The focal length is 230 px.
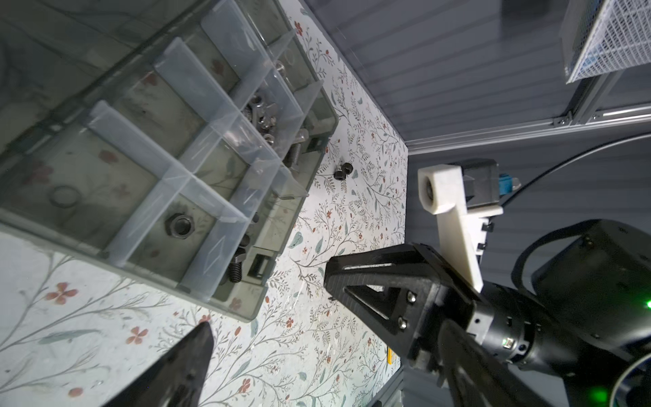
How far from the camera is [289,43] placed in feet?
0.94

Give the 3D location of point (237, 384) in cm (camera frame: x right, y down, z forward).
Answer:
(-10.5, 20.2, 27.2)

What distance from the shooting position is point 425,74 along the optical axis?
1.801 ft

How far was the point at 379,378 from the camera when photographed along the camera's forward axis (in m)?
0.61

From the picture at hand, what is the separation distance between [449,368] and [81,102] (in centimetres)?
23.3

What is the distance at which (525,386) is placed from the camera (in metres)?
0.06

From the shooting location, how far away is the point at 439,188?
0.15 metres

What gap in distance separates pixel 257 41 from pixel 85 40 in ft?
0.44

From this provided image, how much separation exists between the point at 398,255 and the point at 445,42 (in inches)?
18.30

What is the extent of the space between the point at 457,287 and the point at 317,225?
0.869 ft

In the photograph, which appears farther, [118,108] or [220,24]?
[220,24]

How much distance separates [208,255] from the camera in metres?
0.22

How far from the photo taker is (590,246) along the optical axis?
0.486 ft

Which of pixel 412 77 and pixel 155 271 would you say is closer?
pixel 155 271

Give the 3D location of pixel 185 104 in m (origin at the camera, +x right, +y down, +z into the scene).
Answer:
(-0.140, -0.092, 0.228)

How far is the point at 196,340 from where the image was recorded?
8.3 centimetres
